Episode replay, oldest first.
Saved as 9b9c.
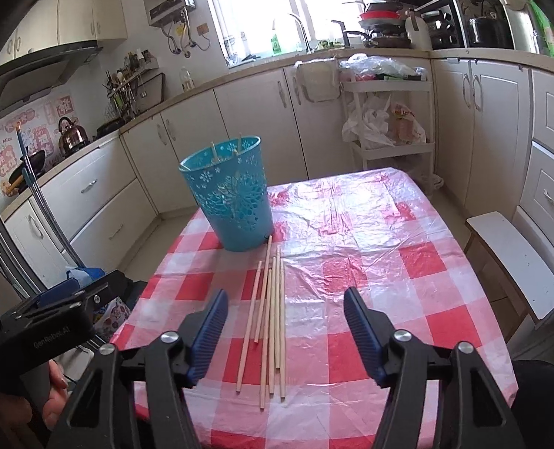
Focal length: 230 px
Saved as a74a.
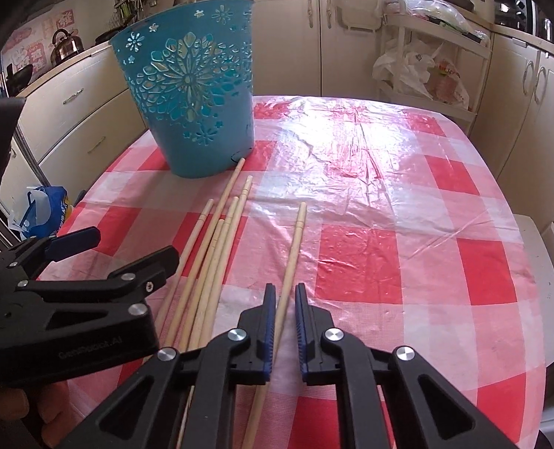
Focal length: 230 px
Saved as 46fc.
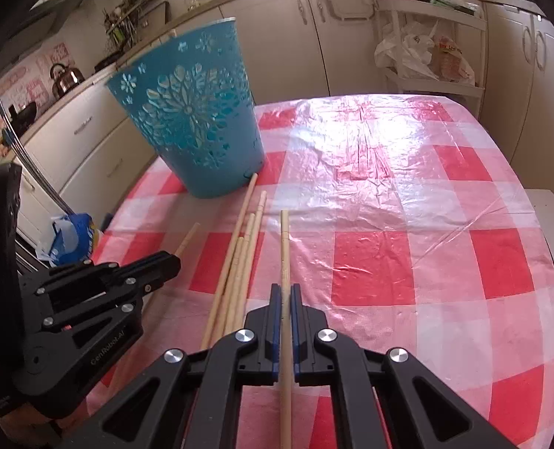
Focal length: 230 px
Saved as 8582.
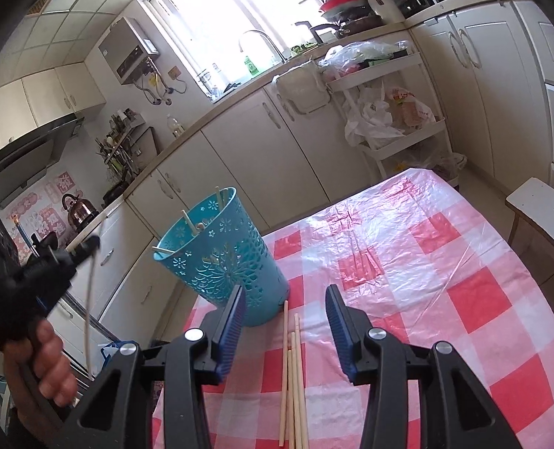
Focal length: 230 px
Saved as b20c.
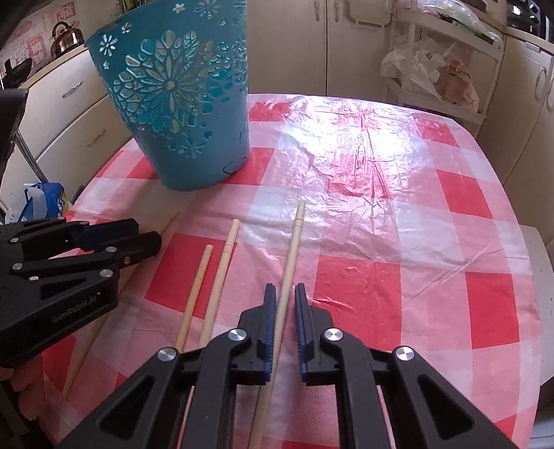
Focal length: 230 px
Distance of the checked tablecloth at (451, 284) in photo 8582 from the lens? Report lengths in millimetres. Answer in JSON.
{"estimate_mm": 175}

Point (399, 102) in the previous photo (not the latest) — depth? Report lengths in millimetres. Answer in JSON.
{"estimate_mm": 718}

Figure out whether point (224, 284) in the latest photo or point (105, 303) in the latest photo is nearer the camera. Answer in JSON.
{"estimate": "point (105, 303) in the latest photo"}

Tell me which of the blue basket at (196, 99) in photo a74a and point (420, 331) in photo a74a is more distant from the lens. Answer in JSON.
{"estimate": "blue basket at (196, 99) in photo a74a"}

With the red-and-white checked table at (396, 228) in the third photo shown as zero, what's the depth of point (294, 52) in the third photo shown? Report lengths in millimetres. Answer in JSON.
{"estimate_mm": 614}

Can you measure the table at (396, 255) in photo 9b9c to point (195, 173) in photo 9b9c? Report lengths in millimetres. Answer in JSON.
{"estimate_mm": 288}

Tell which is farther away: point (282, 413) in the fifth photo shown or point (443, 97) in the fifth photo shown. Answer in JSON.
{"estimate": "point (443, 97) in the fifth photo shown"}

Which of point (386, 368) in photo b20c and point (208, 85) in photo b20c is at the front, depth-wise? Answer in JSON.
{"estimate": "point (386, 368) in photo b20c"}

